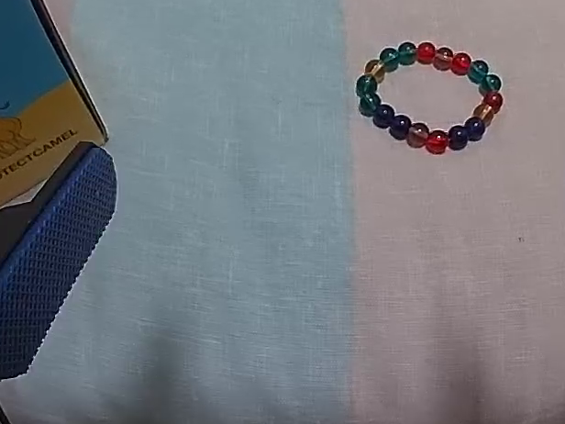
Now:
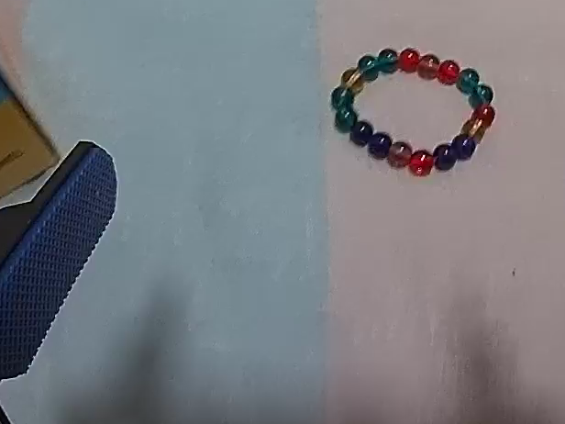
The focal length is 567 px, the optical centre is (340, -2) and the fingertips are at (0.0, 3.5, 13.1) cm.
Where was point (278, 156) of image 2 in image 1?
[309, 135]
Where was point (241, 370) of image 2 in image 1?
[276, 327]
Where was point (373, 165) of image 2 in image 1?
[395, 144]
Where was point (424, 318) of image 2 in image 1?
[440, 281]
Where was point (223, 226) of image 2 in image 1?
[260, 196]
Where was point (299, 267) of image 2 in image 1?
[329, 233]
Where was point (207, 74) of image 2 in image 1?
[244, 64]
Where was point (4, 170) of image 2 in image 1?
[57, 147]
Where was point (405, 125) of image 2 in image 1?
[423, 109]
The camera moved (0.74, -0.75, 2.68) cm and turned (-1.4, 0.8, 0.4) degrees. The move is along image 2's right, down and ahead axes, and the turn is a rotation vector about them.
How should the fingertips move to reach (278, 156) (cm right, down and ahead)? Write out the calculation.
Same point in image 1: (309, 135)
Lens distortion: small
Corrected for the turn = (309, 135) rotated by (1.4, -0.8, -0.4) degrees = (302, 121)
Disparity in y = 121 - 156 = -35 px
Pixels from centre = 121 - (-2) = 123 px
Depth = (focal length * move down - pixels from centre * move ahead) / disparity = (567 * (-0.75) - 123 * 2.68) / (-35) = (-425.25 - 329.64) / (-35) = -754.89 / (-35) = 21.6 cm
Right of the camera ~ -2.5 cm
Down from the camera ~ 6.2 cm
Offset = (right, down, depth) - fingertips = (-2.5, 6.2, 21.6) - (0.0, 3.5, 13.1) = (-2.5, 2.7, 8.5) cm
Between the fingers? no
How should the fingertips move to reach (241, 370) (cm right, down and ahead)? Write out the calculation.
Same point in image 1: (276, 327)
Lens distortion: too large to triangulate
Depth by eye ~ 15.2 cm
Right of the camera ~ -3.2 cm
Down from the camera ~ 12.0 cm
Offset = (right, down, depth) - fingertips = (-3.2, 12.0, 15.2) - (0.0, 3.5, 13.1) = (-3.2, 8.5, 2.1) cm
Between the fingers? no
